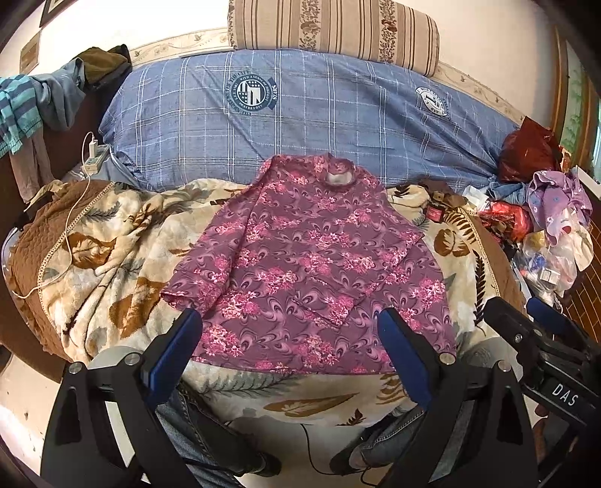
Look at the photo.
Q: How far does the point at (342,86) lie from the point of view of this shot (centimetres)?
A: 53.5 centimetres.
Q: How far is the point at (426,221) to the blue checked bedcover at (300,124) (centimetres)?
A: 44.4 centimetres.
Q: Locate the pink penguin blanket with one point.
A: Not found.
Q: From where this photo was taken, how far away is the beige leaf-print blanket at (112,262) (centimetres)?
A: 38.1 centimetres.
